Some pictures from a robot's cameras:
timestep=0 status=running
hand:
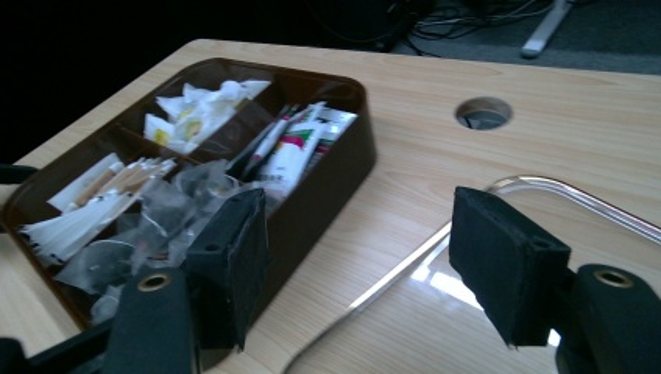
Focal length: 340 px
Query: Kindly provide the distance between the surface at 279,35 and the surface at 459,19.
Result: 37.0 in.
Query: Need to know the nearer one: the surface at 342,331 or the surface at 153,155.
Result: The surface at 342,331.
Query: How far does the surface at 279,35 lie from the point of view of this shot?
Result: 61.5 in.
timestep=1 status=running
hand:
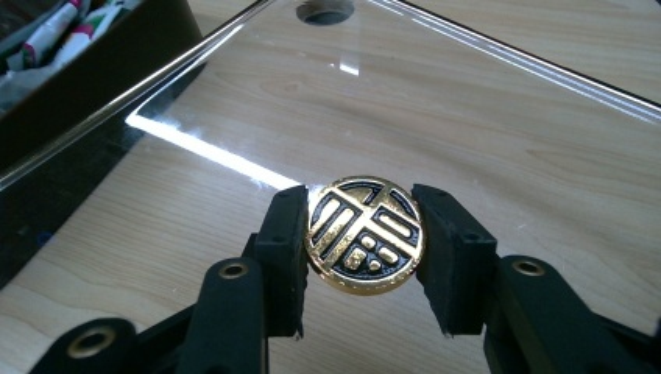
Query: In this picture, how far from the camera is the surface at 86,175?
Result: 7.8 in.
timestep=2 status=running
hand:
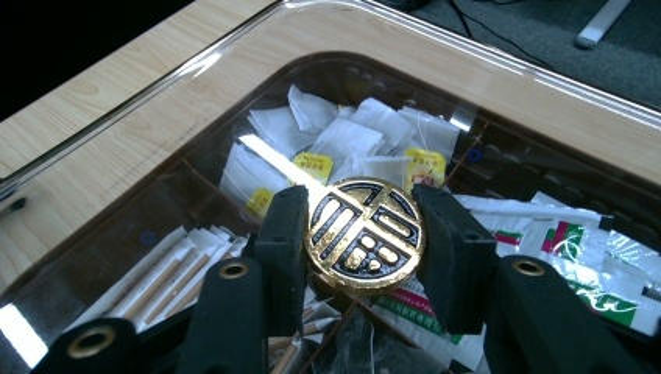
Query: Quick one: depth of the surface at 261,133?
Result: 8.3 in.
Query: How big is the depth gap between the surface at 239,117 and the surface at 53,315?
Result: 1.8 in.
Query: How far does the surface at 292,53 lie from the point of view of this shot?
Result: 13.0 in.
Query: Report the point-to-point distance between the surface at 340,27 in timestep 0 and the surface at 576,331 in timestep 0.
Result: 66.4 in.
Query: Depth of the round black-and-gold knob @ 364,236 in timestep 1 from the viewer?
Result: 3.5 in.
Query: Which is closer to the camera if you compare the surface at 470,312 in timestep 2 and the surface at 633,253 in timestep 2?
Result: The surface at 470,312 in timestep 2.
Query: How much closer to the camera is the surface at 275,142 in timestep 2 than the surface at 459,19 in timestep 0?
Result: 60.8 in.
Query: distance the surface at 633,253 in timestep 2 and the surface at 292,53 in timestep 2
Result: 11.7 in.
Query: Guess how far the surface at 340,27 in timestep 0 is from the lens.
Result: 61.6 in.
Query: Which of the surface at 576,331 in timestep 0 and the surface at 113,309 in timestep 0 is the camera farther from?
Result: The surface at 113,309 in timestep 0.
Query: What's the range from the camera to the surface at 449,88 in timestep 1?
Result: 9.1 in.
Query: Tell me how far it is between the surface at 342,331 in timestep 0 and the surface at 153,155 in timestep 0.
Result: 9.8 in.
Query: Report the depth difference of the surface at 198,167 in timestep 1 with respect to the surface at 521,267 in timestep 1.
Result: 5.5 in.
